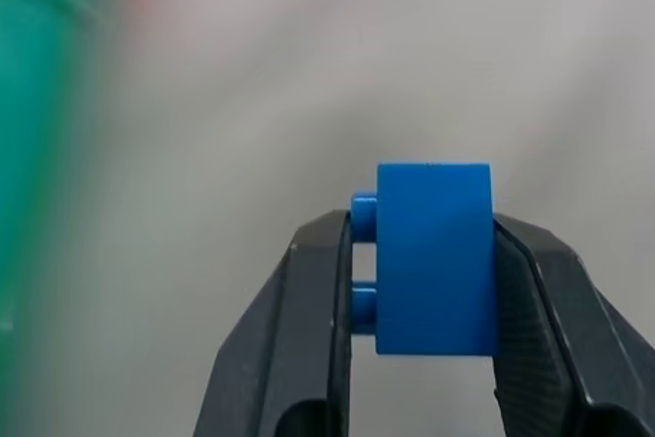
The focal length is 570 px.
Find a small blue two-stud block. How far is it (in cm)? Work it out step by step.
Location: (430, 299)
Edges: (422, 162), (425, 354)
Apparent size = sqrt((425 - 422)**2 + (354 - 162)**2) = 192 px
Real size ~ 3.0 cm
Distance = focal length * real size / apparent size = 570 * 3.0 / 192 = 8.9 cm
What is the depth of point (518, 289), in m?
0.074
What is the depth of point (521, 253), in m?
0.077
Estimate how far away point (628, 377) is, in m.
0.061
